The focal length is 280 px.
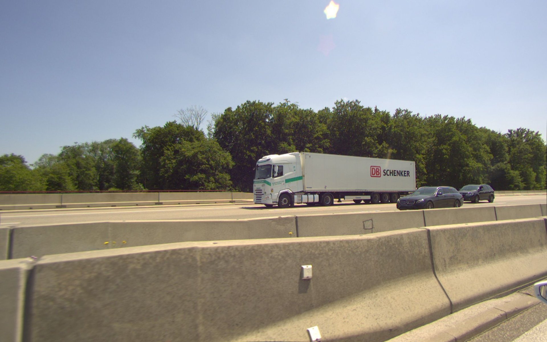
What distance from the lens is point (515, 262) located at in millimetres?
4187

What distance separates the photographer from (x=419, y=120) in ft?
241

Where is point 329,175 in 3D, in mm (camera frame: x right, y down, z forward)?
(4322, 199, 22345)

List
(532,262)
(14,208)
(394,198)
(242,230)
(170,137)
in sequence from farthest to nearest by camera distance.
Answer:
(170,137) > (394,198) > (14,208) > (532,262) > (242,230)

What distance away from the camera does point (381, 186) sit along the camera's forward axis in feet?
83.5

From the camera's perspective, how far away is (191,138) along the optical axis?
55.9 m

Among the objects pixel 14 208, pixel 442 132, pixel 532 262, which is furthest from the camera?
pixel 442 132

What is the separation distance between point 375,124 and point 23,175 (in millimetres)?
68271

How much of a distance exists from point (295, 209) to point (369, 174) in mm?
9141

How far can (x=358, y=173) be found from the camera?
2406 cm

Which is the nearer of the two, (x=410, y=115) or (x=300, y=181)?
(x=300, y=181)

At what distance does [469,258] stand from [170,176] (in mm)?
46858

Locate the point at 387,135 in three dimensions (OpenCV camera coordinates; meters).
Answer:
(27.90, -9.04, 70.26)

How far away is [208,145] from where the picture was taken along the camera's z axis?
49563mm

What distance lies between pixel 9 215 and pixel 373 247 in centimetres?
1939

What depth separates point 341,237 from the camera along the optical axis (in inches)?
202

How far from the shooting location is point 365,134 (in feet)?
229

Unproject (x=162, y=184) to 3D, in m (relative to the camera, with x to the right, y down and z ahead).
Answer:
(-21.97, 2.10, 54.33)

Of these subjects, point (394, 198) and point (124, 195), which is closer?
point (124, 195)

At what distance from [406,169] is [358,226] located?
24.8 meters

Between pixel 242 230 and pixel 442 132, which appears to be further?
pixel 442 132

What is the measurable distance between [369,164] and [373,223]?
20.3 m

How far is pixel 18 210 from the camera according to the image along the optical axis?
17.0 m
